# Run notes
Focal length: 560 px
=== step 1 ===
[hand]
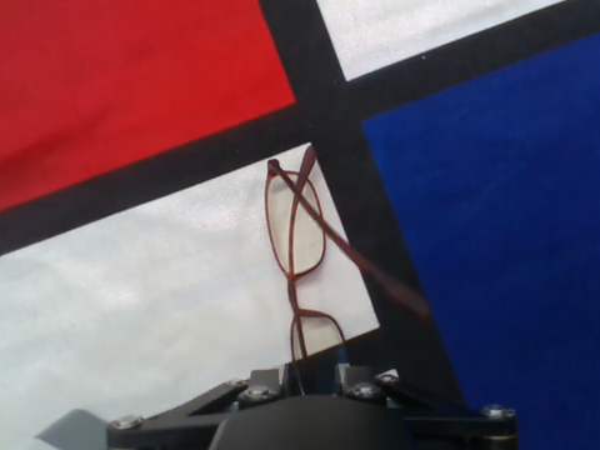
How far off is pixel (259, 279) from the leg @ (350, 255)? 0.046 metres
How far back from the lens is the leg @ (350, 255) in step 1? 0.274 metres
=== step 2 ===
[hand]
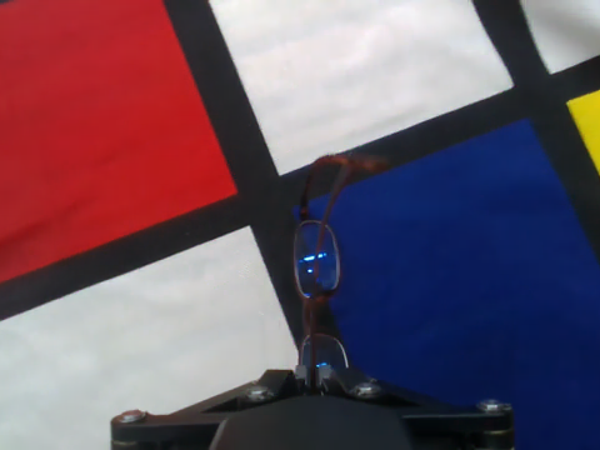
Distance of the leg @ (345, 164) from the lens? 0.338 metres
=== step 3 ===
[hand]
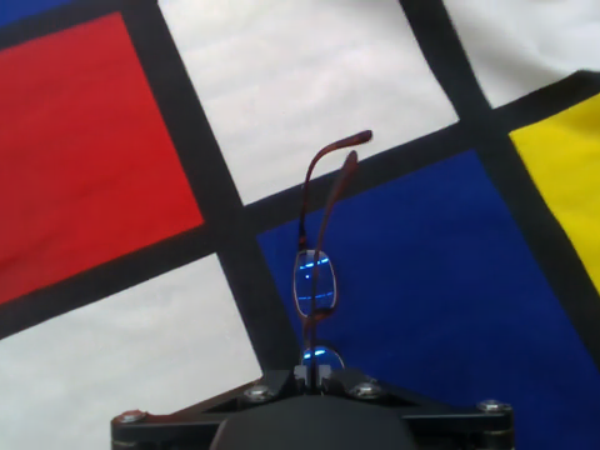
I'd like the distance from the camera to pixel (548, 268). 0.363 metres
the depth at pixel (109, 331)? 0.338 metres
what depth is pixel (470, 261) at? 0.363 metres
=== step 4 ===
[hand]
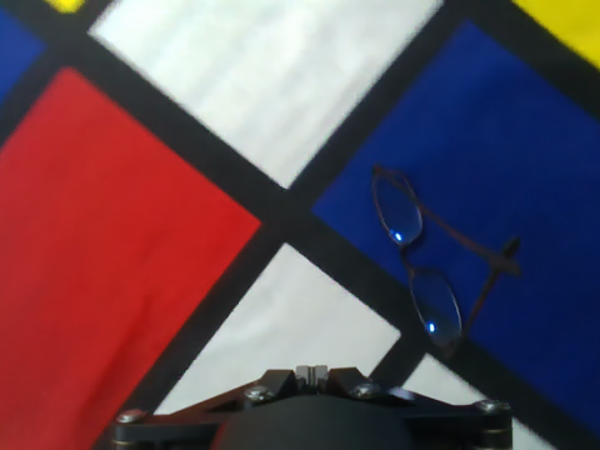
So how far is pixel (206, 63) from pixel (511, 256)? 0.235 metres
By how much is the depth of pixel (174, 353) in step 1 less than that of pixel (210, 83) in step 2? 0.075 metres
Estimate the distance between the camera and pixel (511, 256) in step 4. 0.358 metres
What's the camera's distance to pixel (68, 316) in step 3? 0.341 metres
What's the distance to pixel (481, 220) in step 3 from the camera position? 0.375 metres
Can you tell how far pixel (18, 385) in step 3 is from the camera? 0.325 metres
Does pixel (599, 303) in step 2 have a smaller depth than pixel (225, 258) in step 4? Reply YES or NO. YES
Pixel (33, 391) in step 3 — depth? 0.324 metres
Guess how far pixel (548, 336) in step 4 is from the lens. 0.357 metres
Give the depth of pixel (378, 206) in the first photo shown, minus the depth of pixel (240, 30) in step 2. -0.082 metres
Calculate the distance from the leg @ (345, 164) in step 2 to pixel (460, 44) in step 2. 0.110 metres
